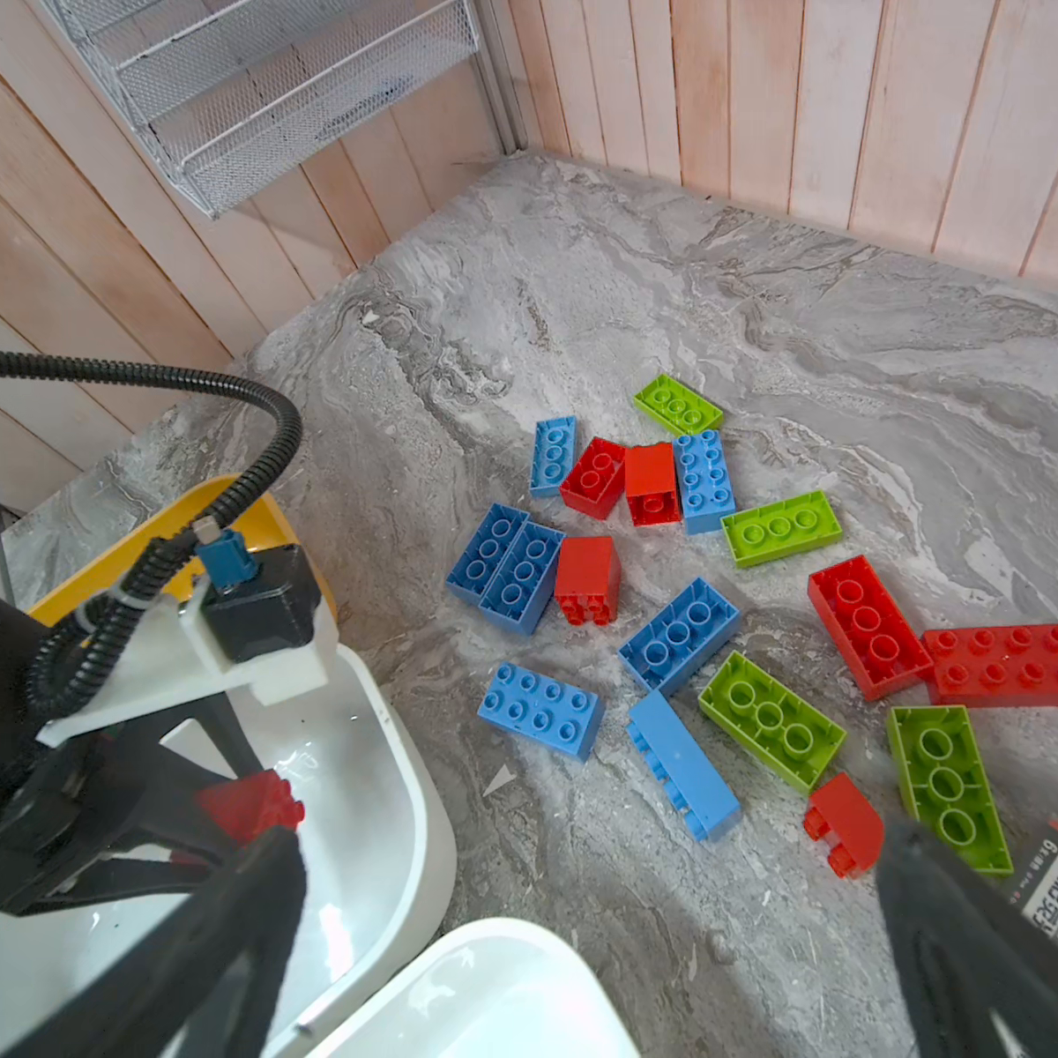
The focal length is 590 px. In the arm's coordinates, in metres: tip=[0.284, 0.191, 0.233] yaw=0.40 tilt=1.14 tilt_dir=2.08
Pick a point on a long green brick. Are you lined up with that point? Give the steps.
Long green brick: at (948, 787)
Spot straight below the gripper: (696, 952)
Offset right in the picture ≈ 0.121 m
Offset up in the picture ≈ 0.054 m
Picture right, in the arm's axes = (cos(yaw), sin(yaw)) = (cos(0.40), sin(0.40)) = (0.921, 0.389)
Picture up, in the arm's axes = (-sin(yaw), cos(yaw)) = (-0.389, 0.921)
Move = offset right * picture right + offset up * picture up = 0.121 * (0.921, 0.389) + 0.054 * (-0.389, 0.921) = (0.090, 0.097) m
Target = tip + move = (0.284, 0.191) + (0.090, 0.097) = (0.374, 0.288) m
Length of the move = sqrt(0.090^2 + 0.097^2) = 0.132 m
Lined up (within 0.02 m)? 0.132 >= 0.02, so no
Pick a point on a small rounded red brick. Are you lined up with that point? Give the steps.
Small rounded red brick: at (846, 825)
Spot straight below the gripper: (696, 952)
Offset right in the picture ≈ 0.072 m
Offset up in the picture ≈ 0.038 m
Picture right, in the arm's axes = (cos(yaw), sin(yaw)) = (cos(0.40), sin(0.40)) = (0.921, 0.389)
Picture up, in the arm's axes = (-sin(yaw), cos(yaw)) = (-0.389, 0.921)
Move = offset right * picture right + offset up * picture up = 0.072 * (0.921, 0.389) + 0.038 * (-0.389, 0.921) = (0.052, 0.063) m
Target = tip + move = (0.284, 0.191) + (0.052, 0.063) = (0.336, 0.254) m
Length of the move = sqrt(0.052^2 + 0.063^2) = 0.082 m
Lined up (within 0.02 m)? 0.082 >= 0.02, so no
